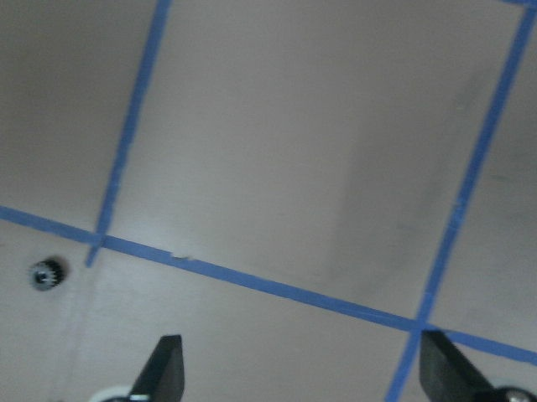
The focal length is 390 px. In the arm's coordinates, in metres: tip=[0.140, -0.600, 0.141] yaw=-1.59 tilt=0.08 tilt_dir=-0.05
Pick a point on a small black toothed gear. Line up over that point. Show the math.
Small black toothed gear: pixel (47, 274)
Where the gripper would land: (285, 267)
Error right in the image ≈ -0.188 m
Error up in the image ≈ -0.001 m
Image right, in the arm's axes = (cos(yaw), sin(yaw)) = (cos(-1.59), sin(-1.59)) = (-0.019, -1.000)
Image up, in the arm's axes = (-sin(yaw), cos(yaw)) = (1.000, -0.019)
Move = error right × image right + error up × image up = -0.188 × (-0.019, -1.000) + (-0.001) × (1.000, -0.019) = (0.003, 0.188) m
Target = tip + move = (0.140, -0.600) + (0.003, 0.188) = (0.143, -0.412) m
Distance to move = √(0.003² + 0.188²) = 0.188 m
Lined up already (within 0.02 m)? 0.188 ≥ 0.02, so no
